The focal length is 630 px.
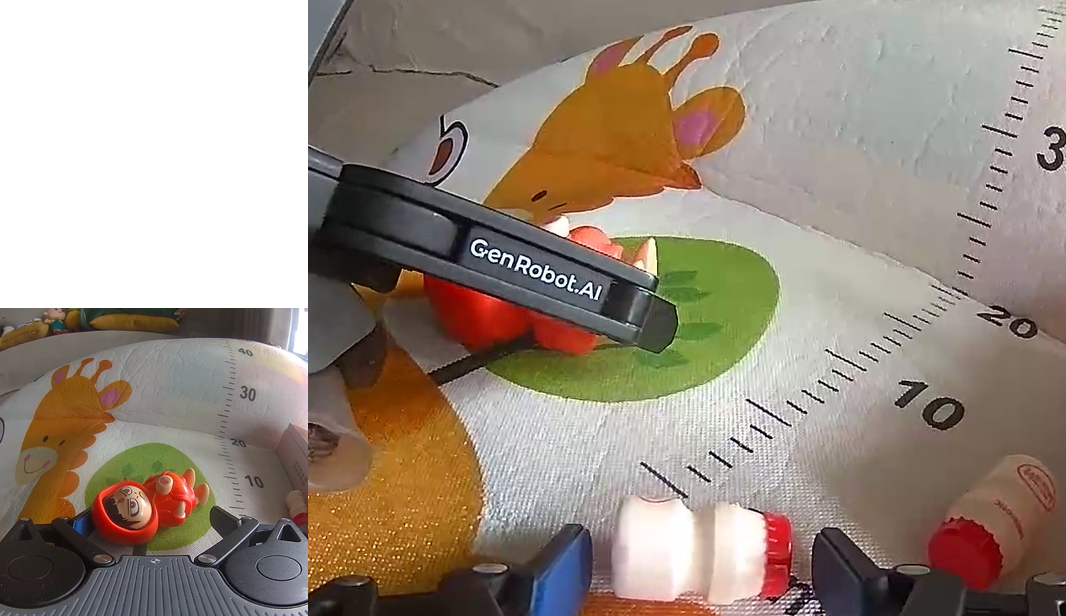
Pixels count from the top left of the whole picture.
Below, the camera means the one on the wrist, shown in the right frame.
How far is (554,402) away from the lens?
8.71 inches

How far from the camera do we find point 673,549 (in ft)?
0.41

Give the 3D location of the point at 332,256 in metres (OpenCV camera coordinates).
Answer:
(-0.091, -0.016, 0.145)

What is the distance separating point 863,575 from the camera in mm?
97

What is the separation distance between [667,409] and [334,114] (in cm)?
128.0

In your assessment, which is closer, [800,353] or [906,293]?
[800,353]

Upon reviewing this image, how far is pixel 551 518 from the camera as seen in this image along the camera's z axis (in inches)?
6.86

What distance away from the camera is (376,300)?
281 mm

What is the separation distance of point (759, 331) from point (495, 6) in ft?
4.54

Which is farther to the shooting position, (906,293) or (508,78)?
(508,78)

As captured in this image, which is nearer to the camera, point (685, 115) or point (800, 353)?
point (800, 353)

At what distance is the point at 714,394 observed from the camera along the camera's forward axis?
0.753ft

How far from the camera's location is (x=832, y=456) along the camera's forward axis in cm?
20.2

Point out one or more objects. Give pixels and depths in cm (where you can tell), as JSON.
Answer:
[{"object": "red cap", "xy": [778, 556], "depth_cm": 13.9}, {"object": "doll", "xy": [489, 310]}]

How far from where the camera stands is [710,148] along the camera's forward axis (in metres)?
0.42

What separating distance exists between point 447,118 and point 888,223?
47.9cm

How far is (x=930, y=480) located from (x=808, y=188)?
0.23 meters

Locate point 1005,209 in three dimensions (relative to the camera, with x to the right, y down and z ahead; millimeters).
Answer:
(164, -56, 297)
